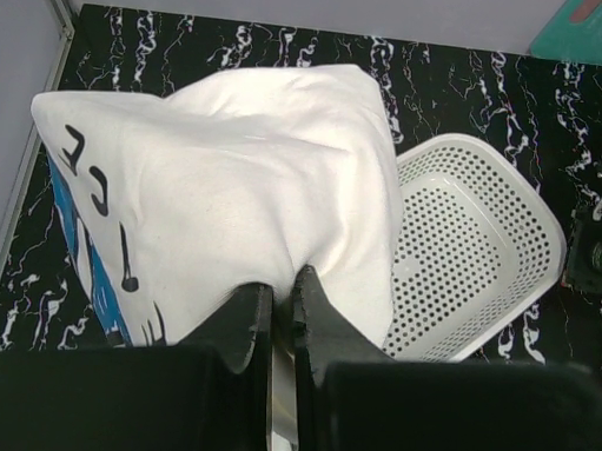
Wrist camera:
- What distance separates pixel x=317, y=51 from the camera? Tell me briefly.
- 77.1 cm, roughly.
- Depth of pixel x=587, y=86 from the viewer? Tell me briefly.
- Somewhere near 81.6 cm.
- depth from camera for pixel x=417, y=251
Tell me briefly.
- Depth: 62.7 cm.
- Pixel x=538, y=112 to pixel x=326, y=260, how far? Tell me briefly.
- Close to 77.3 cm.
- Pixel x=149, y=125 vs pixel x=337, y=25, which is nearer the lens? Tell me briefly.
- Pixel x=149, y=125, I think.
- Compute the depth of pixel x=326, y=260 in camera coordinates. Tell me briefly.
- 15.0 cm.
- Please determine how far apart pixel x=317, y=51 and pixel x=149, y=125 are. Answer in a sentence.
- My estimate is 67.4 cm.
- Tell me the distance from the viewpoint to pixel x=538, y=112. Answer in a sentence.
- It's 78.1 cm away.
